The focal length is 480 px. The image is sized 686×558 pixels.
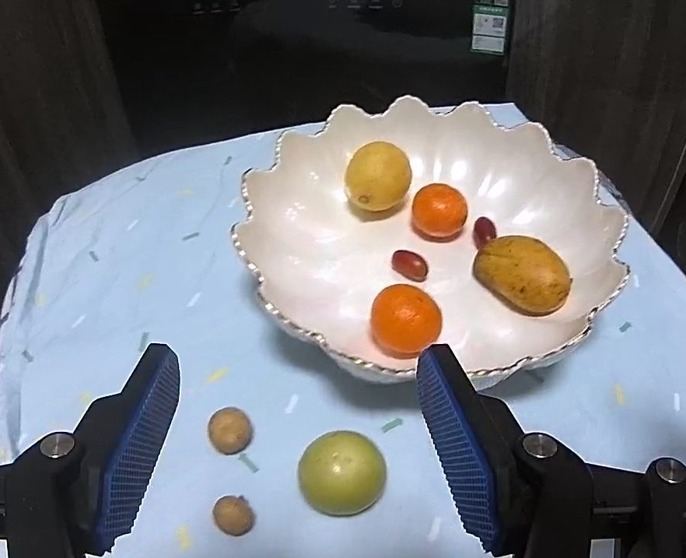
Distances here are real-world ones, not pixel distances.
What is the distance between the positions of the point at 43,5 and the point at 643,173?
921 millimetres

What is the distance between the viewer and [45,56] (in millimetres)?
524

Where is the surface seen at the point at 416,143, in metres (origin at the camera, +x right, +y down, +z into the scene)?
(0.068, -0.121, 0.416)

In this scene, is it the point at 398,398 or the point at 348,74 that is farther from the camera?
the point at 348,74

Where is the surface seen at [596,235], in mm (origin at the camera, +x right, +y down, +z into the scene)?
(189, -28, 320)

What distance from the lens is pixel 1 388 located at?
0.278m

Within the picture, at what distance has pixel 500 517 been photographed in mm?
69

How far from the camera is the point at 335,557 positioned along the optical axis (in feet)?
0.748

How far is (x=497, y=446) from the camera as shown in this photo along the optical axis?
8.2 centimetres

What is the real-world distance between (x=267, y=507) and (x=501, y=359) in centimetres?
16.9

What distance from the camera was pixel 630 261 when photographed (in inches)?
13.96

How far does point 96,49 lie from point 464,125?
0.564 metres

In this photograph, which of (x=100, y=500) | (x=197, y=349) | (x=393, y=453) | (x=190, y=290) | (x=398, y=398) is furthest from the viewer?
(x=190, y=290)

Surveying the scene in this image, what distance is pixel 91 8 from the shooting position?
549 mm

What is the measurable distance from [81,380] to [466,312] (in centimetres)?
27.5

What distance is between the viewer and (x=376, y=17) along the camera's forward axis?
1.741 feet

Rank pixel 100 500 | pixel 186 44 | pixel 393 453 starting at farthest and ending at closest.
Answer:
pixel 186 44 > pixel 393 453 > pixel 100 500

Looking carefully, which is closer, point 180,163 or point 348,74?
point 180,163

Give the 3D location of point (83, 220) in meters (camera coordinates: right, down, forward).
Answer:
(-0.247, -0.052, 0.406)

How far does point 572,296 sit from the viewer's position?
312 mm

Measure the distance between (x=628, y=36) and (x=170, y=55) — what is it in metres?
0.638

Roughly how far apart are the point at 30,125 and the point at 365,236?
500 millimetres

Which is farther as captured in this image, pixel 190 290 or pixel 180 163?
pixel 180 163
